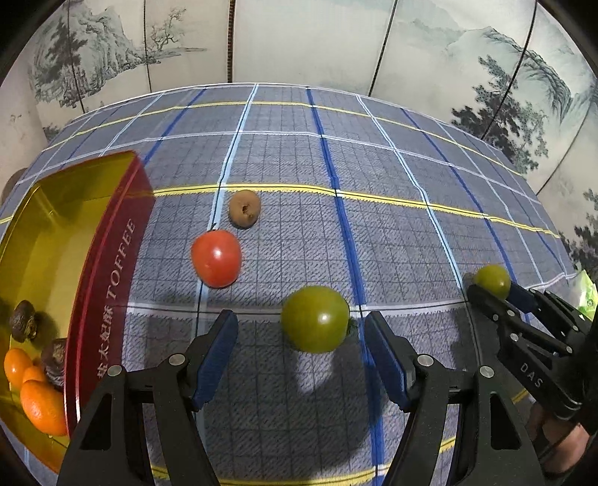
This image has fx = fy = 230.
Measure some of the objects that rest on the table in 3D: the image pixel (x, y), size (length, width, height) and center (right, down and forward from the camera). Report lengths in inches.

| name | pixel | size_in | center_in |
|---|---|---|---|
| red tomato | [216, 255] | [1.1, 1.1, 1.1] | [-1.9, 0.5, 5.2] |
| brown round nut | [244, 205] | [0.9, 0.8, 0.9] | [-1.5, -0.9, 6.4] |

